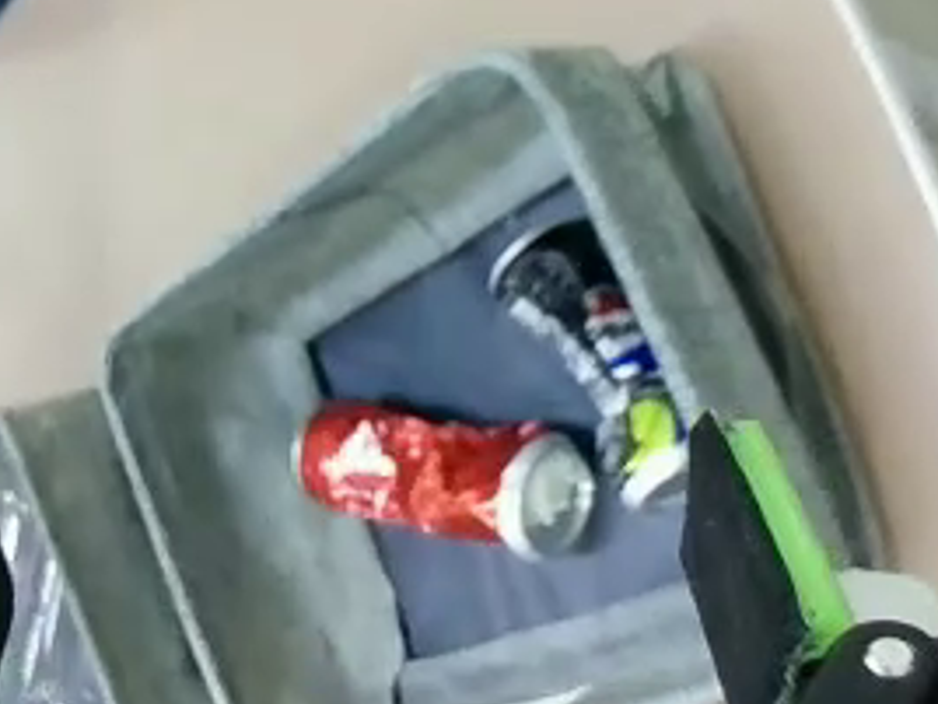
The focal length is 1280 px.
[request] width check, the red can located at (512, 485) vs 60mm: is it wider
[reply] no
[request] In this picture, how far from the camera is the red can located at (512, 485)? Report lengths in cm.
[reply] 48.5
